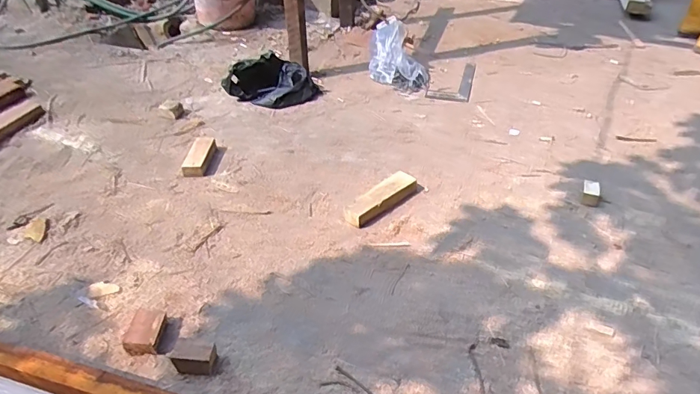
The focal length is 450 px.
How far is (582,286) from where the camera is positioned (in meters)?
0.95

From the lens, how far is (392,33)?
1635mm

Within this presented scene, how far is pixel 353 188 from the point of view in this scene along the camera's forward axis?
1204 millimetres

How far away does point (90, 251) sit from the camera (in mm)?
997

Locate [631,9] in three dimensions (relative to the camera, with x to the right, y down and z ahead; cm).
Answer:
(131.4, -87.7, 208.0)

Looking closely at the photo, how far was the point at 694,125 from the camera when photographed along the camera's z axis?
4.582 feet

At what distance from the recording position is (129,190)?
116.3 centimetres

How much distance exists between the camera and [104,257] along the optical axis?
0.98 m

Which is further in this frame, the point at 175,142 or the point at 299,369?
the point at 175,142

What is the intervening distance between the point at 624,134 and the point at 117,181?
58.51 inches

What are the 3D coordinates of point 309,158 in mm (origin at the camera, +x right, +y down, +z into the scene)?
(-117, -109, 1281)

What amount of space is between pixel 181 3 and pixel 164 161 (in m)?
1.28

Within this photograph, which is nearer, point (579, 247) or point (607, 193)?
point (579, 247)

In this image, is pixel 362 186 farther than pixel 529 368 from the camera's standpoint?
Yes

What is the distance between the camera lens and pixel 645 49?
184.2 cm

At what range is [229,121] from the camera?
1.45 metres

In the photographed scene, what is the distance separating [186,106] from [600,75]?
1495 mm

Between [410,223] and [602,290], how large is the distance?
0.44 metres

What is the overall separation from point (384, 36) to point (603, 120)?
80.8cm

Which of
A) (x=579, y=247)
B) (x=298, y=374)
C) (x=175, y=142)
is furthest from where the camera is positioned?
(x=175, y=142)

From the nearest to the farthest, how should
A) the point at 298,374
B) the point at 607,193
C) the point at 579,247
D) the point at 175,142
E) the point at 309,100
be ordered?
the point at 298,374
the point at 579,247
the point at 607,193
the point at 175,142
the point at 309,100

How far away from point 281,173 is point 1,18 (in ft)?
5.58

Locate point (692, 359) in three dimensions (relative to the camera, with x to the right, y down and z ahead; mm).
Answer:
(637, 301, 827)
